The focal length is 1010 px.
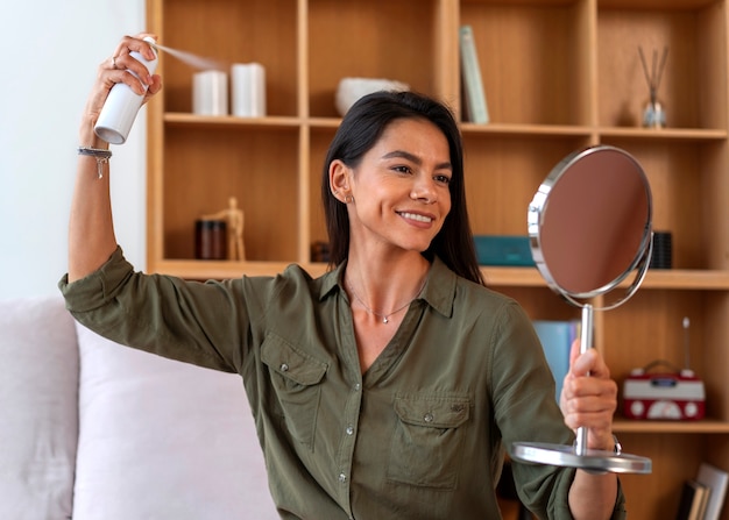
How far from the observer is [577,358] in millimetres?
1022

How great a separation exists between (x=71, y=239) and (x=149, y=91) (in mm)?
267

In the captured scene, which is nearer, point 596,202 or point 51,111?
point 596,202

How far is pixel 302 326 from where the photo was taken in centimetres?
177

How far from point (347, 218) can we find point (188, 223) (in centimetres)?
163

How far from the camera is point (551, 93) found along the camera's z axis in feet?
11.9

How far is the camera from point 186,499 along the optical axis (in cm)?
214

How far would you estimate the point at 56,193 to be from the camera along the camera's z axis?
3.13 meters

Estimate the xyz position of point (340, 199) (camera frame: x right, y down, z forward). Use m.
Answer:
(-0.04, -0.11, 1.84)

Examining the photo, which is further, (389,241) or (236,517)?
(236,517)

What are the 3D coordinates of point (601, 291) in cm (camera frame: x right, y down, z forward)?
(25, 3, 108)

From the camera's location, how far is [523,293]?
3611 millimetres

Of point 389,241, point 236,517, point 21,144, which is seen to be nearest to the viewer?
point 389,241

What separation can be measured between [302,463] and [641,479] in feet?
7.53

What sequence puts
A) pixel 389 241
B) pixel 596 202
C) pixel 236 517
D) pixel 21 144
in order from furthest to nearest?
1. pixel 21 144
2. pixel 236 517
3. pixel 389 241
4. pixel 596 202

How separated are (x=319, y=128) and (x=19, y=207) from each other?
0.99m

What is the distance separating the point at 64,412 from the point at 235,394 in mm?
402

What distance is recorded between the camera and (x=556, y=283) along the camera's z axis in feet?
3.42

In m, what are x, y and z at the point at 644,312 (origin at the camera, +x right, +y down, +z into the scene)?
(1.02, 0.19, 3.67)

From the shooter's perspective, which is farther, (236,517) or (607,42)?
(607,42)

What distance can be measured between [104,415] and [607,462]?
1.56 meters

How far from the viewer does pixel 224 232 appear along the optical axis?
328cm

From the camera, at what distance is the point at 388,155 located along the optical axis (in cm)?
173
